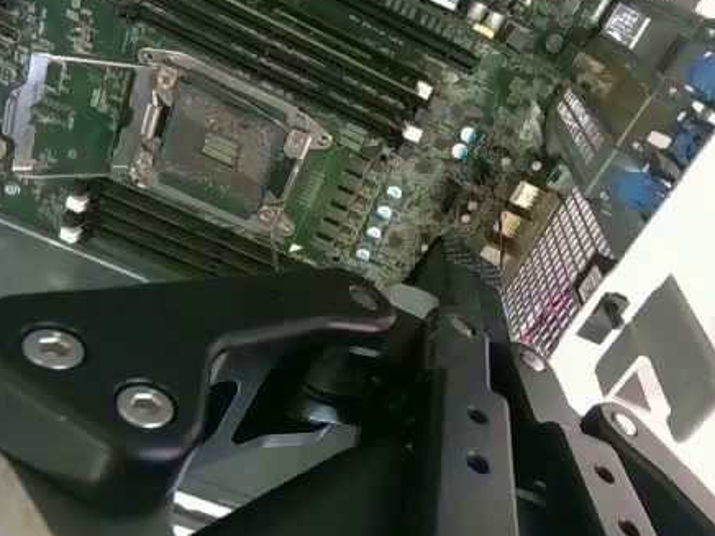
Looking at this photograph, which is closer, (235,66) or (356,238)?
(235,66)

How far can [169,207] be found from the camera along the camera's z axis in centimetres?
37.3

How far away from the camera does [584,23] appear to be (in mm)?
305

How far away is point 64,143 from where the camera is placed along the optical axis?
0.36m

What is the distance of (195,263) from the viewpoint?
388 millimetres

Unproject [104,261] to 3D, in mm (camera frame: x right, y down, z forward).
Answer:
(-146, -3, 390)

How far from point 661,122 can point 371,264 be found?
19.6 centimetres

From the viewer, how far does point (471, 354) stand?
11.0 cm

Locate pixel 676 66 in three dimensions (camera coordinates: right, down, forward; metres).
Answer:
(0.109, -0.069, 0.217)

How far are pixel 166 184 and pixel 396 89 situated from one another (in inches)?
5.34

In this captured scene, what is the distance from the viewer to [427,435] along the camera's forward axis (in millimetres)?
86

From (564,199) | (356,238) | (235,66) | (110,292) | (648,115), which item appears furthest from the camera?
(356,238)

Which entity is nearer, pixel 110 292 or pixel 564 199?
pixel 110 292

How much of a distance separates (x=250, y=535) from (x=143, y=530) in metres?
0.01

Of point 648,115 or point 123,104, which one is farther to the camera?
point 123,104

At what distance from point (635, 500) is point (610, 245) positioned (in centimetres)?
14.5

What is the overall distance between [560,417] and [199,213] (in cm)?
29.6

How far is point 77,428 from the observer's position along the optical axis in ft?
0.22

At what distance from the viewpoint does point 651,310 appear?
33.5cm

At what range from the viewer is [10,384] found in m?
0.07

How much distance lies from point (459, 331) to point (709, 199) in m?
0.11

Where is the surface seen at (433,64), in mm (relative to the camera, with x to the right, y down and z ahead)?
(38, -99, 322)

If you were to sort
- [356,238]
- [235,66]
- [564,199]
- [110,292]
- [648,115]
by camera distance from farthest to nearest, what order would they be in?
[356,238], [235,66], [564,199], [648,115], [110,292]
